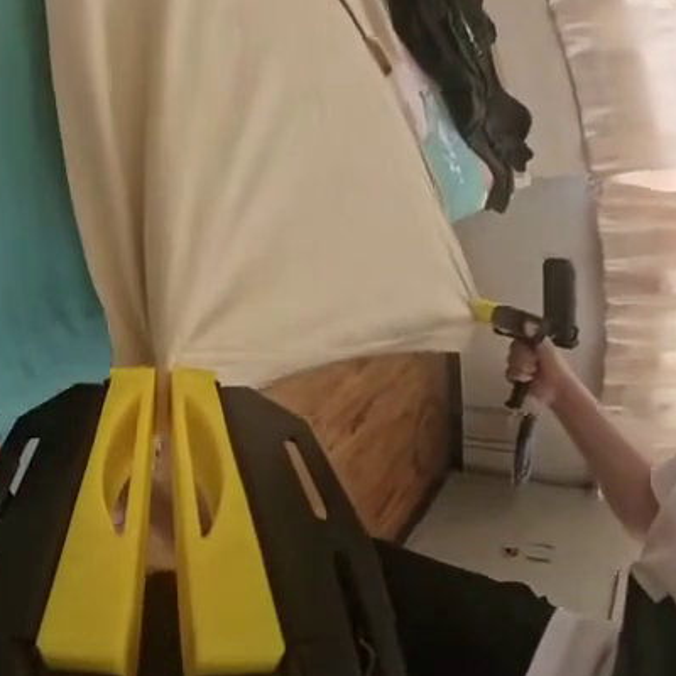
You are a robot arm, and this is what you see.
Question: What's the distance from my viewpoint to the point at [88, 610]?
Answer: roughly 5.7 centimeters

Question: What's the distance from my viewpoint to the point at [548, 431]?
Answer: roughly 275.7 centimeters

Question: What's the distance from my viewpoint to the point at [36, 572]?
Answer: roughly 5.8 centimeters

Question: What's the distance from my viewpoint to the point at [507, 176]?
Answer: roughly 141.5 centimeters

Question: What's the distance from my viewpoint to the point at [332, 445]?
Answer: roughly 190.9 centimeters

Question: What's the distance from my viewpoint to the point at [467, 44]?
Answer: roughly 100.9 centimeters

